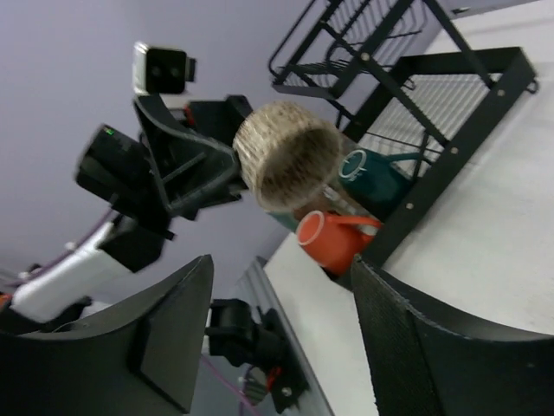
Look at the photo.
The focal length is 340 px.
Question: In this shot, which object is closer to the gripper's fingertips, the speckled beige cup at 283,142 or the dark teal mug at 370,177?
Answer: speckled beige cup

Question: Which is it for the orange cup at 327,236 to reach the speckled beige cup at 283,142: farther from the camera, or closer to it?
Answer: closer

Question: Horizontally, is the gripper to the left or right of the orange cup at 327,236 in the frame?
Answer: left

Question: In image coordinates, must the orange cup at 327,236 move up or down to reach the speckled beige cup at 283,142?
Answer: up

